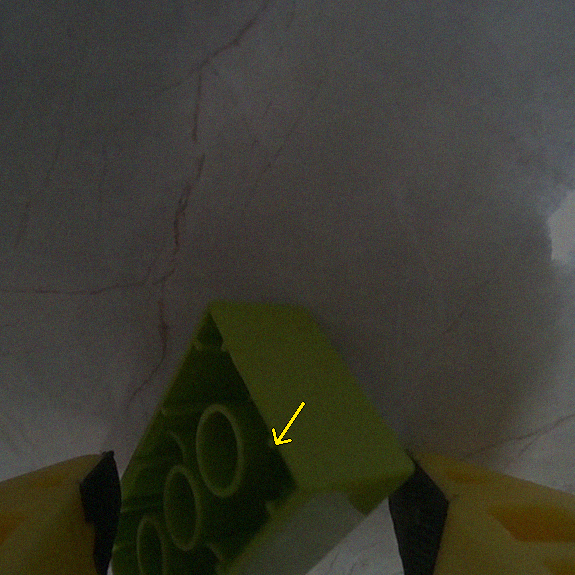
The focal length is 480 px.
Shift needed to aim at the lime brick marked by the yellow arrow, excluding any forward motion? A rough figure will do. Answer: Right 0 centimeters; up 3 centimeters
